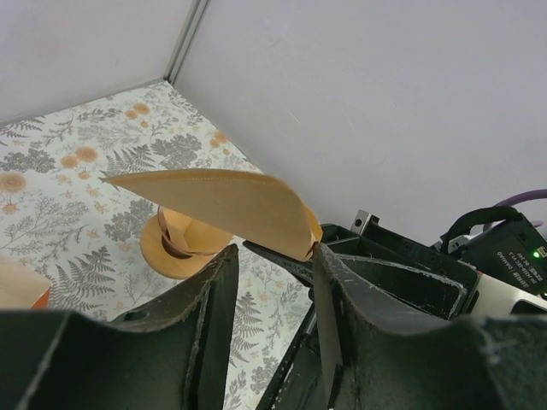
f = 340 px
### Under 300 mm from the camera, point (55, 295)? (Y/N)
N

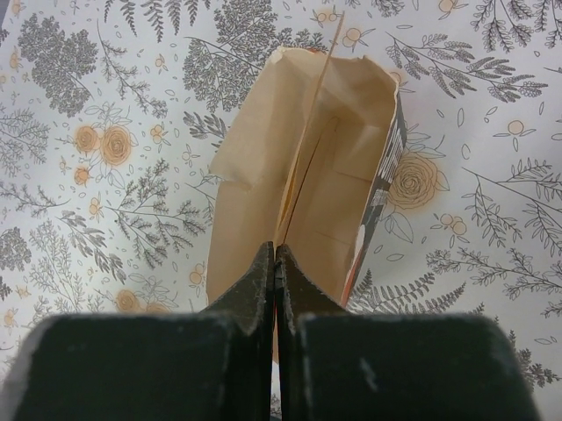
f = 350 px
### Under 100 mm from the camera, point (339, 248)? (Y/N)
N

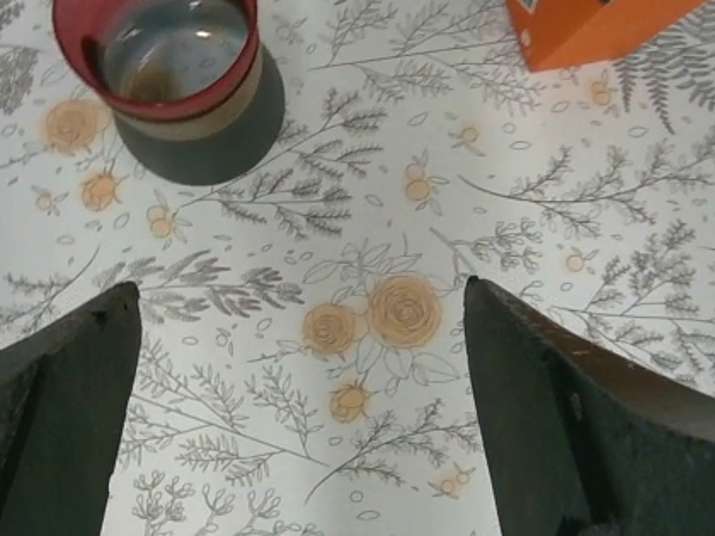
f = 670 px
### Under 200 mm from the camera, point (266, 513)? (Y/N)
N

